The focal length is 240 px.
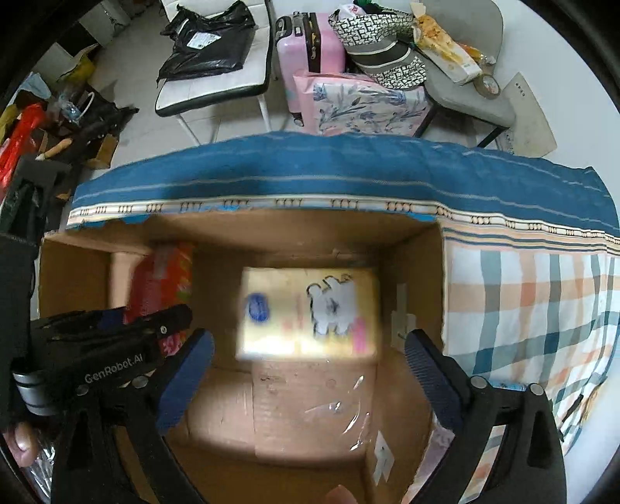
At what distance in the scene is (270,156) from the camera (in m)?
0.226

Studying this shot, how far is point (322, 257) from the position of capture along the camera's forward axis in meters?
0.211

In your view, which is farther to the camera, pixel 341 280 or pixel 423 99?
pixel 423 99

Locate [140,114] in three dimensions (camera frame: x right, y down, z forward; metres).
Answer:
(-1.120, -0.998, 1.062)

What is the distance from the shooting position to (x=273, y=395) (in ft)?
0.672

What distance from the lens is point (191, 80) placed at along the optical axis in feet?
1.891

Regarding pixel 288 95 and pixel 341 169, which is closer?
pixel 341 169

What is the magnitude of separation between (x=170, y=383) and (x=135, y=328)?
0.054 meters

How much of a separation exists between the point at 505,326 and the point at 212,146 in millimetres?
397

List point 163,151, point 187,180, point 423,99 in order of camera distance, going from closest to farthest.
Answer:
point 187,180
point 423,99
point 163,151

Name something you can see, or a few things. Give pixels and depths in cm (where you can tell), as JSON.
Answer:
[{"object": "pale tiled floor", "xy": [233, 124], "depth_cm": 100.1}, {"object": "white chair", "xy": [217, 83], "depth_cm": 57.2}, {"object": "pink suitcase", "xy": [308, 47]}, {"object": "floral-print package", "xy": [360, 107], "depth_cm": 70.9}, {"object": "grey chair", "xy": [471, 97], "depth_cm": 52.6}, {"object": "black plastic bag", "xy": [209, 41]}]

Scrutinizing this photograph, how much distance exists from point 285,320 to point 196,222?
0.114 meters

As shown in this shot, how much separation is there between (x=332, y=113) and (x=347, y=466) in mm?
961

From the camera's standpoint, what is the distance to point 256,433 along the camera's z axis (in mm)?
200

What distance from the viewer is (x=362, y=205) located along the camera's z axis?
8.45 inches

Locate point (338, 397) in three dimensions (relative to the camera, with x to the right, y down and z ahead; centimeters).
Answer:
(2.8, 12.8, 20.1)

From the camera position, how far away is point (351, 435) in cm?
19.5

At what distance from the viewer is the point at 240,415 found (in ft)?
0.668
